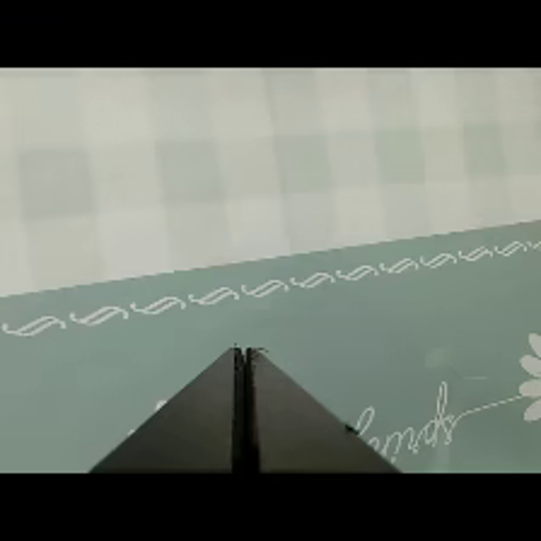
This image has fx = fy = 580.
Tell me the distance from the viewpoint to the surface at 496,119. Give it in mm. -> About 441 millimeters.
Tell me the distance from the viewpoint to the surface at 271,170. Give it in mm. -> About 368 millimeters.
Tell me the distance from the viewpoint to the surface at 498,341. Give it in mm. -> About 433 millimeters.
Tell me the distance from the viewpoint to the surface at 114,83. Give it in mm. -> About 333 millimeters.
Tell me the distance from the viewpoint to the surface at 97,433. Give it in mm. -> About 322 millimeters.
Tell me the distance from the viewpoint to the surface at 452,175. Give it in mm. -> About 423 millimeters.
